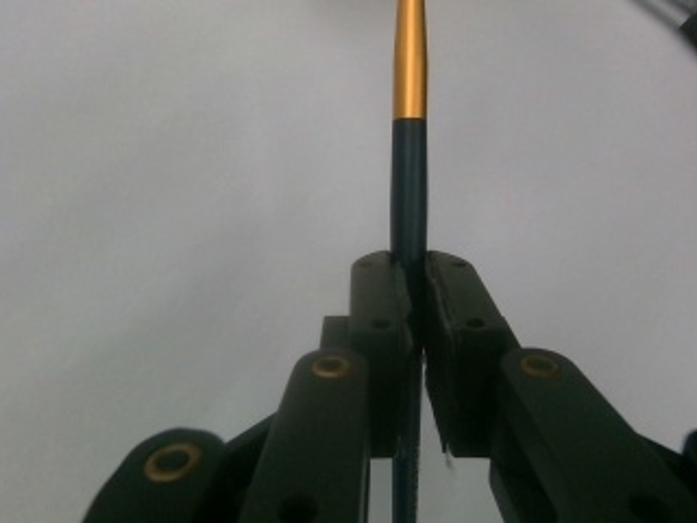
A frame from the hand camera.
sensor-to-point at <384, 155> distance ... 18 cm.
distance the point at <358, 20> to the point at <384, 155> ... 7 cm.
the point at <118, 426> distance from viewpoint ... 14 cm.
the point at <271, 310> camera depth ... 16 cm.
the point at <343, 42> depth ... 20 cm.
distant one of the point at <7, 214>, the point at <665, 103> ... The point at <665, 103>.
